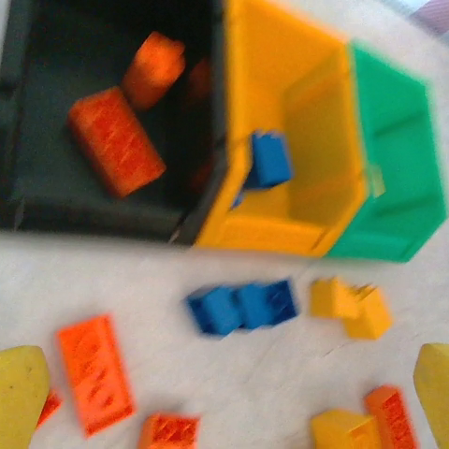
* **closer to TCP (the yellow-orange bin at (290, 79)/the black bin at (69, 50)):** The black bin
* **the orange lego at (88, 343) lateral position vs fingertips:** 3.3in to the left
* **the orange lego at (88, 343) depth along approach from fingertips:** 3.9in
